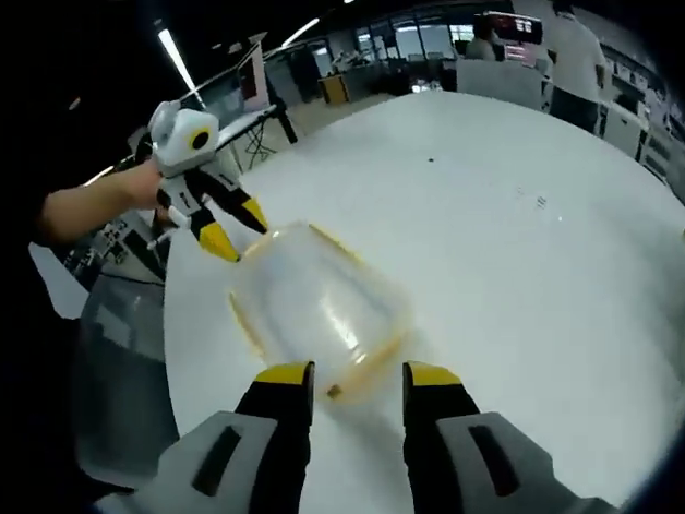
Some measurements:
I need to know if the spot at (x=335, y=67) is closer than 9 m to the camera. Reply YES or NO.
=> YES
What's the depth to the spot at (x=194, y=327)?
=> roughly 0.300 m
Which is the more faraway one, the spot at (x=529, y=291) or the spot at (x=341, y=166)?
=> the spot at (x=341, y=166)
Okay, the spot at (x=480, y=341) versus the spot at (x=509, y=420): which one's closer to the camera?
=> the spot at (x=509, y=420)
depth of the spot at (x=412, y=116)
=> roughly 0.578 m
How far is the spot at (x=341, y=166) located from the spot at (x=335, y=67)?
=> roughly 5.174 m
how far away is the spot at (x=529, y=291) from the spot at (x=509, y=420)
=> roughly 0.130 m
